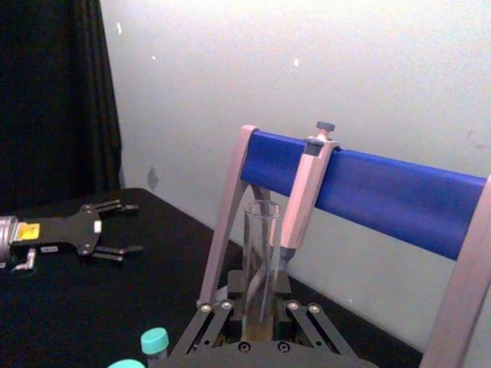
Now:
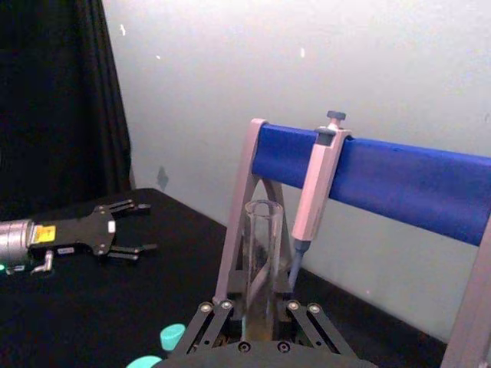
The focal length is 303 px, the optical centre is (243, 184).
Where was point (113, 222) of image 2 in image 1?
[99, 222]
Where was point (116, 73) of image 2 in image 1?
[111, 71]
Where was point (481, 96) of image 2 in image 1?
[465, 114]
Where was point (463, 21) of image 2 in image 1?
[450, 42]
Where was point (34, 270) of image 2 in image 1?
[16, 268]
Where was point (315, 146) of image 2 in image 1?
[304, 155]
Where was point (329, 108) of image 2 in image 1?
[319, 119]
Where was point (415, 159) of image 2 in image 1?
[400, 173]
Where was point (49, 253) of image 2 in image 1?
[32, 251]
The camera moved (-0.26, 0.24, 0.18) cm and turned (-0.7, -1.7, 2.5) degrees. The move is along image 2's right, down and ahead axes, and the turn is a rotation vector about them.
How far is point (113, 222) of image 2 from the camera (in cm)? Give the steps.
Match in image 1: (99, 222)
Lens distortion: small
Without the rotation = (99, 222) rotated by (0.7, 1.7, -2.5) degrees = (112, 224)
Shift in y = 224 - 222 = 2 px, too small to triangulate
Estimated depth ≈ 41.1 cm
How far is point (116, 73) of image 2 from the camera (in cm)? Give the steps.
Match in image 1: (111, 71)
Lens distortion: small
Without the rotation = (111, 71) rotated by (0.7, 1.7, -2.5) degrees = (116, 74)
Shift in y = 74 - 73 = 1 px, too small to triangulate
Estimated depth ≈ 93.0 cm
